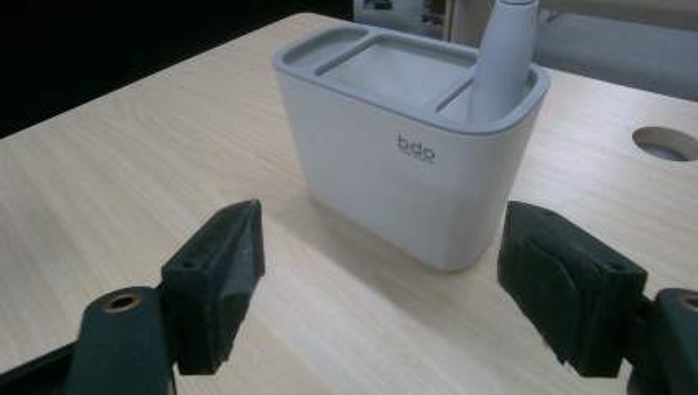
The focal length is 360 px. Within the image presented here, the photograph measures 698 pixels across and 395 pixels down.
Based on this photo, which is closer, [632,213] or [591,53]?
[632,213]

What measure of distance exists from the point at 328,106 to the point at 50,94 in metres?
0.81

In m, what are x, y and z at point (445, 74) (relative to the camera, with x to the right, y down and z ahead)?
(0.059, -0.075, 0.218)

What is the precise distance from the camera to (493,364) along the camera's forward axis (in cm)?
19.0

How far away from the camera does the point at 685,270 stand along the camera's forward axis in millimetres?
217

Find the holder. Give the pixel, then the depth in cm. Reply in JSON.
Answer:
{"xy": [394, 180], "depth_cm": 19.5}

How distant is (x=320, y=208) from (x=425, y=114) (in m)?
0.14

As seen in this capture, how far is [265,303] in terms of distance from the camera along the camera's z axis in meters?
0.23

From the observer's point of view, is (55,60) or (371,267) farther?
(55,60)

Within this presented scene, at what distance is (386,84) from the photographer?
25.3 cm

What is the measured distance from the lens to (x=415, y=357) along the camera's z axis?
195 mm

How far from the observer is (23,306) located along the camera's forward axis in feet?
0.78

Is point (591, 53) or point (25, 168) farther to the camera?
point (591, 53)

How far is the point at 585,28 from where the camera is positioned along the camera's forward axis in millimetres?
1717

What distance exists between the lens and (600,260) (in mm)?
67

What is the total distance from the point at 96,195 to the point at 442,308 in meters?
0.30

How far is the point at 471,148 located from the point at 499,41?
48 mm

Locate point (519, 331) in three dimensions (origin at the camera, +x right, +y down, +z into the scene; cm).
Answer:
(9.6, 7.6, 20.0)
